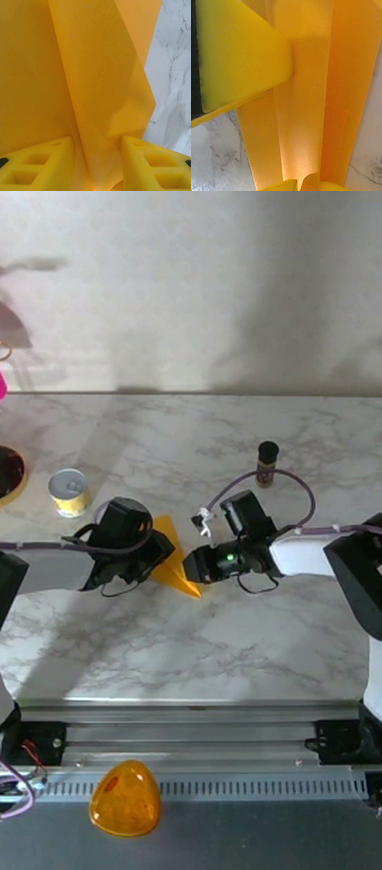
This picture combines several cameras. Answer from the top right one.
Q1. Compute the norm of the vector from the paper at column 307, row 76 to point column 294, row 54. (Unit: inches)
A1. 0.4 inches

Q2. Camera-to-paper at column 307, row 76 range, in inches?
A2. 3.5 inches

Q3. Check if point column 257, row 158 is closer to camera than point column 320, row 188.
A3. no

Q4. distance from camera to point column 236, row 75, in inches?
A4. 2.5 inches

